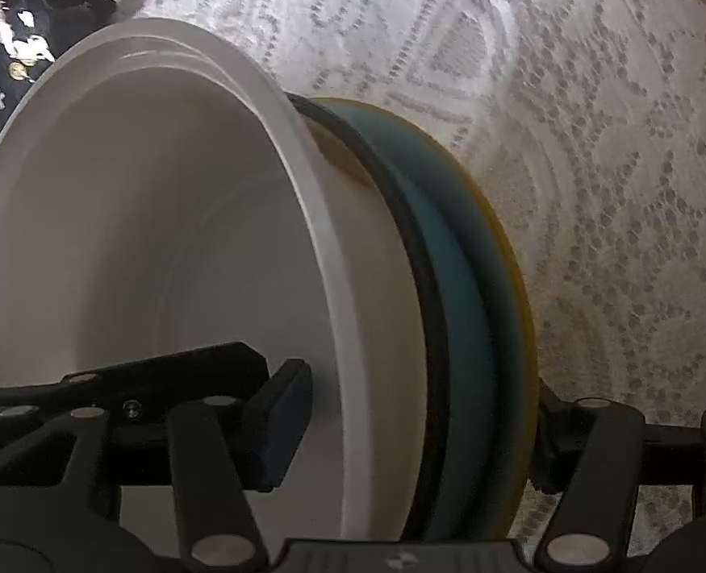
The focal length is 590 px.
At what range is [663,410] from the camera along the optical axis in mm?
168

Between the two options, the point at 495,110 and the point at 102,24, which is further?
the point at 102,24

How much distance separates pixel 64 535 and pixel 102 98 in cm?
10.3

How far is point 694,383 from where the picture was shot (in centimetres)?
16.3

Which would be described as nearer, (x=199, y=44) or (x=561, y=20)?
(x=199, y=44)

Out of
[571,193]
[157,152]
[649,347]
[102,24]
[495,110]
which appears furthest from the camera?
[102,24]

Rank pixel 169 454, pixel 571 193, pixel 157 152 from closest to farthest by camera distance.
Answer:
1. pixel 169 454
2. pixel 157 152
3. pixel 571 193

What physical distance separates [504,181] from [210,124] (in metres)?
0.122

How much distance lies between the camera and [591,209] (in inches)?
7.71

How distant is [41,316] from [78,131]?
52 millimetres

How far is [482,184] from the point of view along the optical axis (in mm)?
223

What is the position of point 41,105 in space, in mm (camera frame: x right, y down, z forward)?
(-75, -41, 124)

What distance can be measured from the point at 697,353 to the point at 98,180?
0.180m

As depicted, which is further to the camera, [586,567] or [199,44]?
[199,44]

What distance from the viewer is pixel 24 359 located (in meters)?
0.148

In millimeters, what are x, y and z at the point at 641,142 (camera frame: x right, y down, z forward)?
(100, -49, 187)

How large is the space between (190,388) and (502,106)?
0.163 metres

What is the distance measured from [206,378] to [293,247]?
0.039 metres

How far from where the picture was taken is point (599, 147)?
0.647 feet

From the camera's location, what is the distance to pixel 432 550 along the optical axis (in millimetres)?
58

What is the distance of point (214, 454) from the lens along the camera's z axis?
0.261ft

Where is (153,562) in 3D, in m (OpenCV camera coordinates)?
(-0.021, 0.028, 0.055)

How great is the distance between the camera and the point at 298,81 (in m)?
0.298
